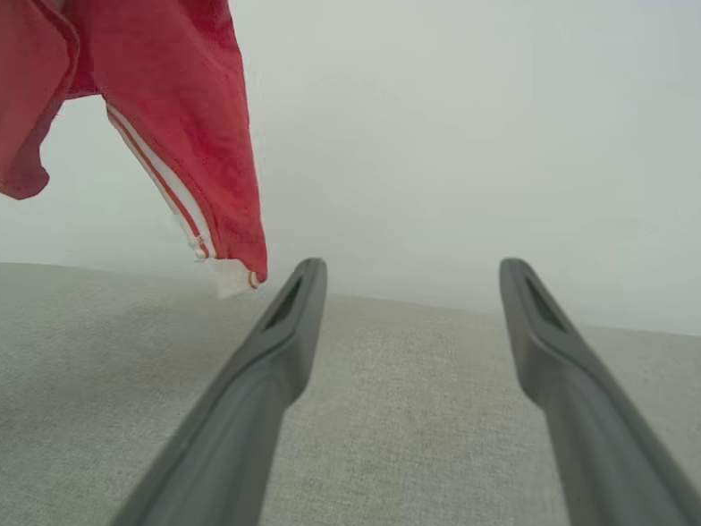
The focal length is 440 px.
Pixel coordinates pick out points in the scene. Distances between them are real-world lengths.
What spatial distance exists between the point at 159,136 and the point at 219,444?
0.230m

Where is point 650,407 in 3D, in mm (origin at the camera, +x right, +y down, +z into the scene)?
(233, 114, 313)

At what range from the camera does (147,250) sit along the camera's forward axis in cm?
78.9

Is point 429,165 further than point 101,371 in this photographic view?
Yes

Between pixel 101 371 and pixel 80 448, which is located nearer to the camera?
pixel 80 448

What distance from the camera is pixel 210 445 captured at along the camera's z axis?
0.223 feet

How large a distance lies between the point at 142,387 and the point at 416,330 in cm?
23.6

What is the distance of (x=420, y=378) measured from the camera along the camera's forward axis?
0.354 m

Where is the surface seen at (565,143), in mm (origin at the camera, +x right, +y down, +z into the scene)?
(276, -154, 524)

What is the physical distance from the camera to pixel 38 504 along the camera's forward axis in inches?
10.54

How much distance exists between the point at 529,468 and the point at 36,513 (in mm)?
290

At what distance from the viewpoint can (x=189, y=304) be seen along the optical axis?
494mm

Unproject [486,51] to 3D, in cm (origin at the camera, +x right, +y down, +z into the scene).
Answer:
(16.8, -26.3, 51.3)

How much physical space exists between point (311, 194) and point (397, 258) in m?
0.159

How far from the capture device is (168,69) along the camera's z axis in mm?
237

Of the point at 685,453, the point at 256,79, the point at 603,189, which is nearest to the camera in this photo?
the point at 685,453

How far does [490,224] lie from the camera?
0.593 metres

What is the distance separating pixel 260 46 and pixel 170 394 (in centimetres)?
46.7

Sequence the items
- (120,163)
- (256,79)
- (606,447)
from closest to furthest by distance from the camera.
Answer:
1. (606,447)
2. (256,79)
3. (120,163)

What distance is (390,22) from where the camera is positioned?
0.536m

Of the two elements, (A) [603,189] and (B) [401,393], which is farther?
(A) [603,189]

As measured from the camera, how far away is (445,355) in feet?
1.256

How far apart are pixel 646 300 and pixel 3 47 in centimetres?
69.7
